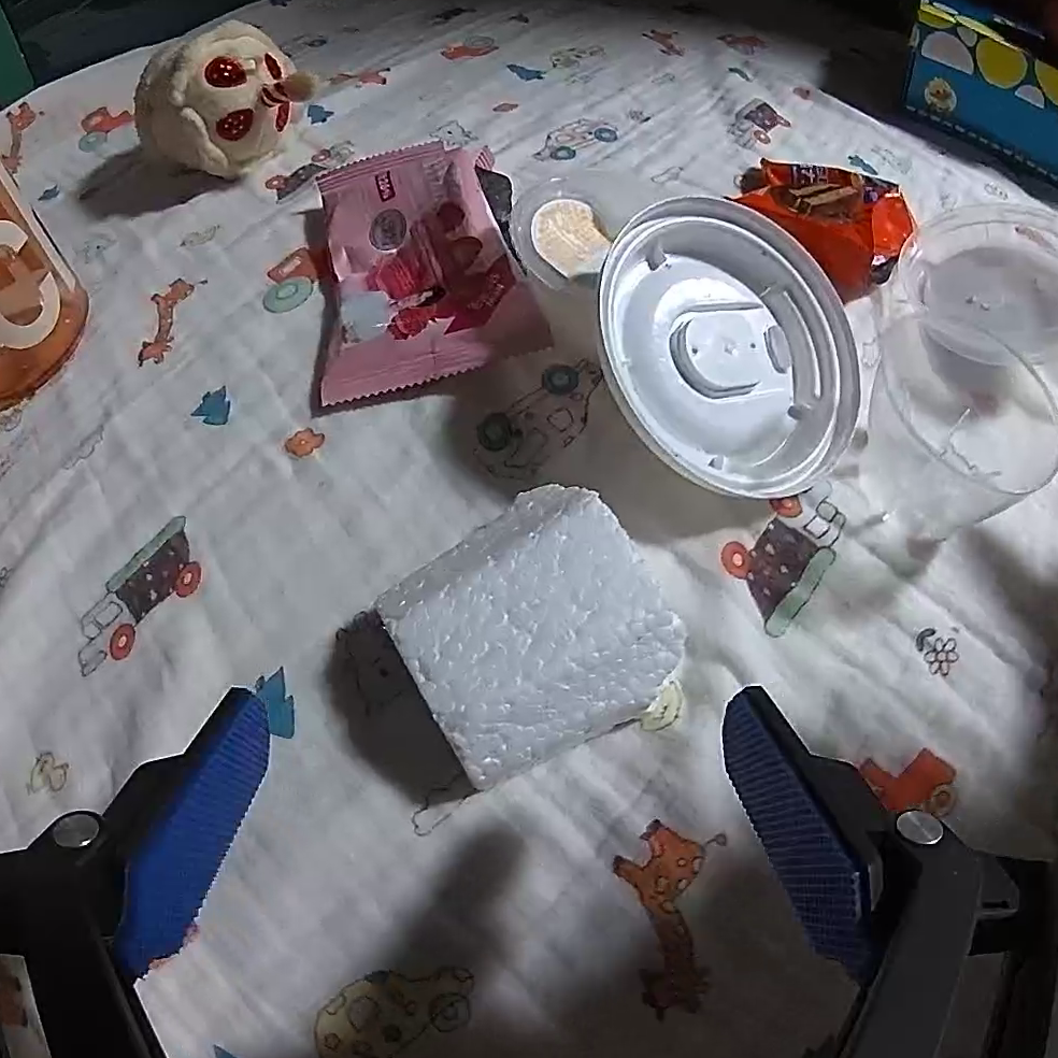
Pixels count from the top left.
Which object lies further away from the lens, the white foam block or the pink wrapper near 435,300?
pink wrapper
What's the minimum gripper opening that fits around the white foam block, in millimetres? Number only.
60
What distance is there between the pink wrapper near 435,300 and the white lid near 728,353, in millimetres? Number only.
100
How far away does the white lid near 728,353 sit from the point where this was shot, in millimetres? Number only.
189
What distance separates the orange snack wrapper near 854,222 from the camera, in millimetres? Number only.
213
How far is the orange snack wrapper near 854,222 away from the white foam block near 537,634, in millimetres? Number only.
205
